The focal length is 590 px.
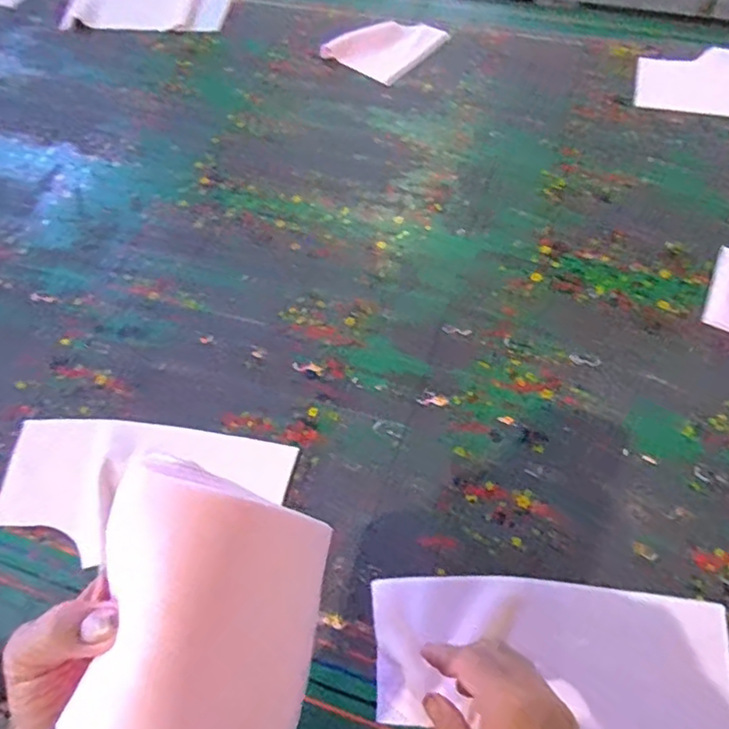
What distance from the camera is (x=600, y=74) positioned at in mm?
914

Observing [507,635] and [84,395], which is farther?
[84,395]

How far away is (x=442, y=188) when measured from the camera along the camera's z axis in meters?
0.832

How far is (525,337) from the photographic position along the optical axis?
70.1 cm

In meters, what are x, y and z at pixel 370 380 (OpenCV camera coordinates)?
(0.008, 0.018, 0.694)

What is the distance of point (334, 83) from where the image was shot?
96.1 centimetres

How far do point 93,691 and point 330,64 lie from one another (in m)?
0.971

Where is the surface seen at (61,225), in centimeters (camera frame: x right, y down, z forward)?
(-42.9, -19.7, 84.1)

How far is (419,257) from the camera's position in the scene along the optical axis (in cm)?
77.8

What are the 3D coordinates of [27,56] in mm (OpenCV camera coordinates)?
(-651, -596, 1147)

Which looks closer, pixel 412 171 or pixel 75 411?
pixel 75 411

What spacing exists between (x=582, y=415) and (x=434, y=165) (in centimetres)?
42.7

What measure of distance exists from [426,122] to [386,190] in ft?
0.483

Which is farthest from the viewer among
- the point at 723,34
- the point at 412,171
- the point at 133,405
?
the point at 723,34

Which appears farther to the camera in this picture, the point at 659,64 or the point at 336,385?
the point at 659,64

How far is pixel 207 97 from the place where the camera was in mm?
960

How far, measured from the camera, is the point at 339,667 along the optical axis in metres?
0.543

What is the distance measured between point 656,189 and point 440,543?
571mm

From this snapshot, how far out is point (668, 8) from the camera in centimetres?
103.2

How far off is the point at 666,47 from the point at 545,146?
0.304 meters

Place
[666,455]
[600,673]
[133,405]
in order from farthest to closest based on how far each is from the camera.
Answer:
[133,405] → [666,455] → [600,673]

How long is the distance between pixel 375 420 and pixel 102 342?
362 millimetres

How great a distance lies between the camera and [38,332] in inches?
29.73
